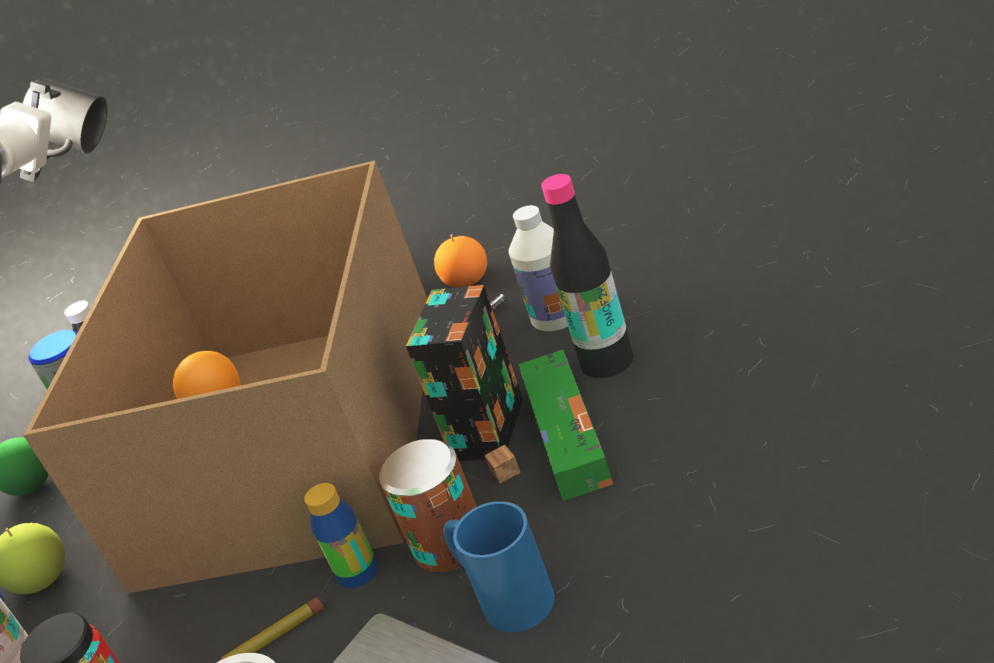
1. In three-dimensional space, how far apart are the bottle located at (585, 286) and the can located at (426, 498)?
A: 0.3 m B: 0.2 m
A
2. the depth at the bottle located at (585, 286)?
A: 0.7 m B: 1.3 m
B
3. Determine whether the box located at (465, 371) is positioned at a distance of less than 3 m from the camera.
A: Yes B: No
A
4. Camera-to-pixel (512, 332) range?
A: 2.8 m B: 1.4 m C: 0.4 m D: 0.7 m
B
5. Tell me the distance from the camera to the can located at (426, 498).
A: 1.1 m B: 0.6 m
A
6. Less than 2 m from the camera: is that where pixel (684, 257) is?
A: Yes B: No
A
7. Give the depth of pixel (554, 310) relative to the camera.
A: 1.4 m B: 2.4 m
A
